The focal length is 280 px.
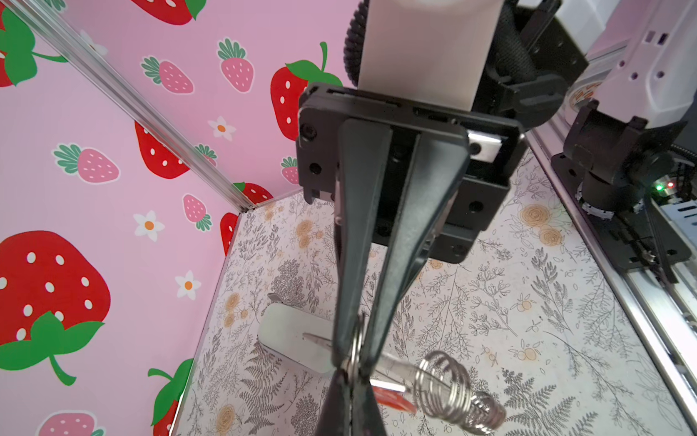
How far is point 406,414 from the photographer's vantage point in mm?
359

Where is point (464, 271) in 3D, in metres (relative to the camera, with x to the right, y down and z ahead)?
(0.179, 0.079, 0.429)

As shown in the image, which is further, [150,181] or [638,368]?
[150,181]

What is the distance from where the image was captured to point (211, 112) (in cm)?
65.1

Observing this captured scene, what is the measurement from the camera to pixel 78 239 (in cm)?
49.0

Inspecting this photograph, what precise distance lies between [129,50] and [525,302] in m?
0.806

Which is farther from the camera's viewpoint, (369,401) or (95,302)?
(95,302)

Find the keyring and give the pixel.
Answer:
(444, 388)

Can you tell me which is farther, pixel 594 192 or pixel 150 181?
pixel 150 181

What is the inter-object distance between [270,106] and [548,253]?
591 millimetres

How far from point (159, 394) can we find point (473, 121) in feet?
2.244

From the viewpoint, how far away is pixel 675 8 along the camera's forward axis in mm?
228

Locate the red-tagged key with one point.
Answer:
(392, 397)

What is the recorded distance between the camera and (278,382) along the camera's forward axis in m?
0.468

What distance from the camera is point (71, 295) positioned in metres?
0.462

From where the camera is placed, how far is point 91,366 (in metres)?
0.460

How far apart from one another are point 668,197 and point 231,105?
0.767m

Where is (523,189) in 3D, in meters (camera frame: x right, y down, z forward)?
(0.289, -0.043, 0.459)

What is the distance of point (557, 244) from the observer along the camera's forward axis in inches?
15.37
